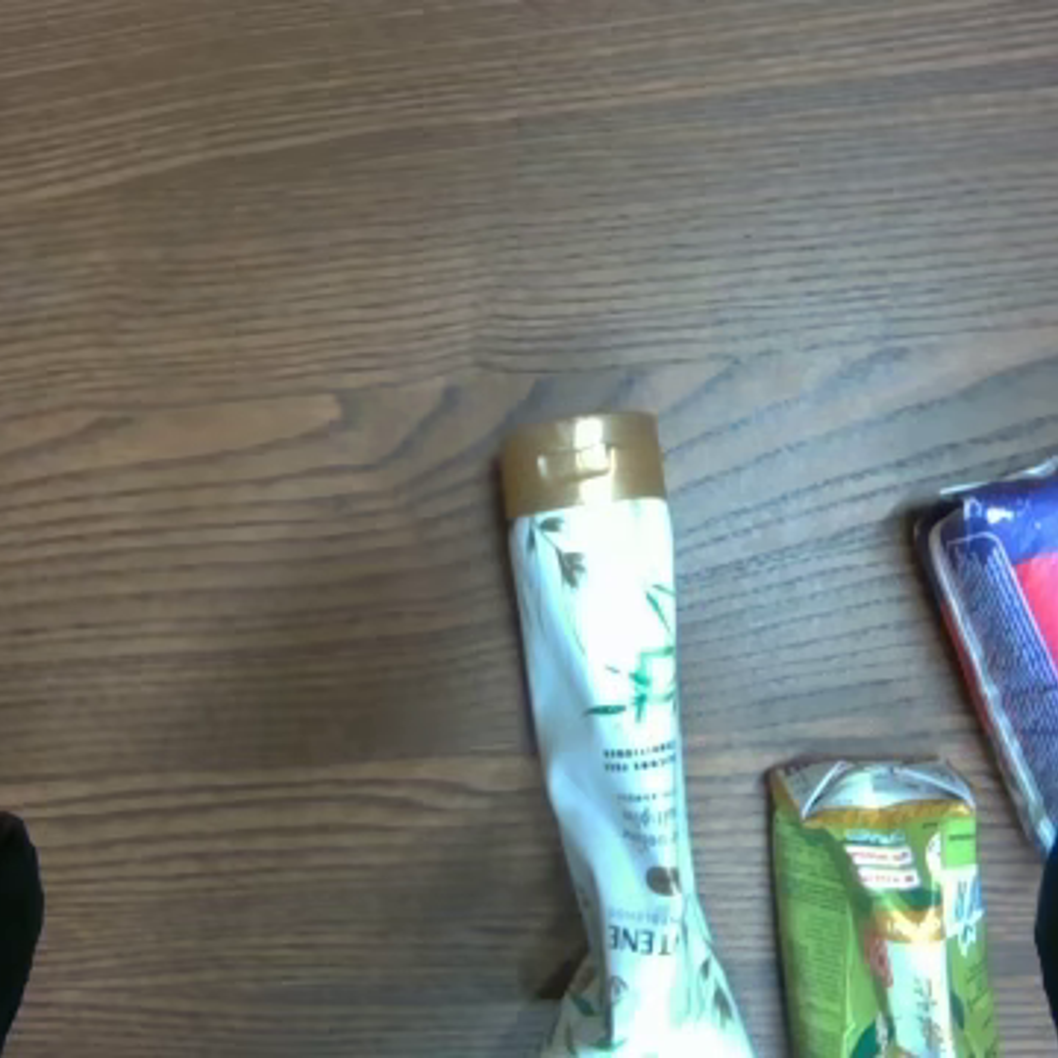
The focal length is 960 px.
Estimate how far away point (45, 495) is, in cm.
32.7
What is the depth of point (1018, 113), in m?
0.311
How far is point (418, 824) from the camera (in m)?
0.311
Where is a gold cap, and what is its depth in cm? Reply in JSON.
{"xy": [580, 459], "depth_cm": 26.8}
